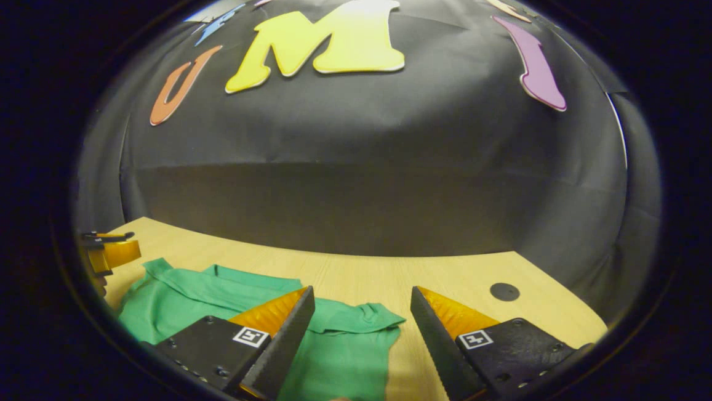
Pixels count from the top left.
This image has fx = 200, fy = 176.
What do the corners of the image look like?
The corners are black, because the wide-angle view is a rounded shape.
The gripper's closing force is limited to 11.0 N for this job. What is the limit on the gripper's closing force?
The closing force is limited to 11.0 N.
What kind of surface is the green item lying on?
It is lying on a light wood-coloured tabletop.
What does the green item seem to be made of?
It seems to be made of soft fabric.
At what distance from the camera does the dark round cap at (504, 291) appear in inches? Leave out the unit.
8.4
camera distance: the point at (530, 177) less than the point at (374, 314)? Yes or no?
No.
